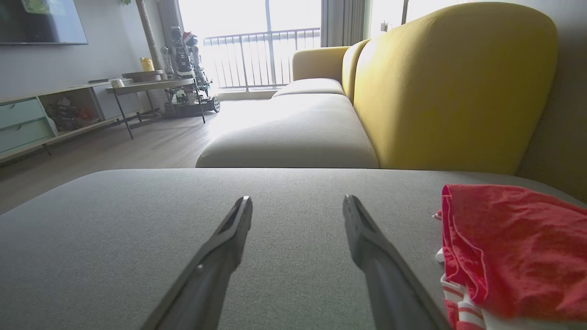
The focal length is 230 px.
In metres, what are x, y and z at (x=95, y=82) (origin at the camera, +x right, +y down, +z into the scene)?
(-2.031, -1.028, 2.215)

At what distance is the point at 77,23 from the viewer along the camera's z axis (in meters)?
2.100

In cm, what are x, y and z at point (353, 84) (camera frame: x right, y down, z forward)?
(42.2, -70.9, 160.9)

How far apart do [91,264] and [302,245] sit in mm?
255

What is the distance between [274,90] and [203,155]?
339.9 cm

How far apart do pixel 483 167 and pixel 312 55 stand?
2.560 meters

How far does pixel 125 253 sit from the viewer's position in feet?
0.901

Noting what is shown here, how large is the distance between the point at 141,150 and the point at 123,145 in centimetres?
29.5

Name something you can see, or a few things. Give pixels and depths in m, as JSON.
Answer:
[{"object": "yellow backrest", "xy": [449, 87], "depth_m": 0.481}, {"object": "garment", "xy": [509, 261], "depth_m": 0.191}]

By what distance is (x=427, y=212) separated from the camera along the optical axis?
0.313m

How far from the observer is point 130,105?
2483 mm

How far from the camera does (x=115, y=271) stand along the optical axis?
0.252 meters

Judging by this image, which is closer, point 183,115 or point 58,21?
point 58,21

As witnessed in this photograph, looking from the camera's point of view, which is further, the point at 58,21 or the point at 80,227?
the point at 58,21

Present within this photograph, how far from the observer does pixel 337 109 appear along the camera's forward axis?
101.9cm

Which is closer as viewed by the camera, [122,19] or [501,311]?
[501,311]

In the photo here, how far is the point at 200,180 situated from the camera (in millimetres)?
450

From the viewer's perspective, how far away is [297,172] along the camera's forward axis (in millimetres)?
465
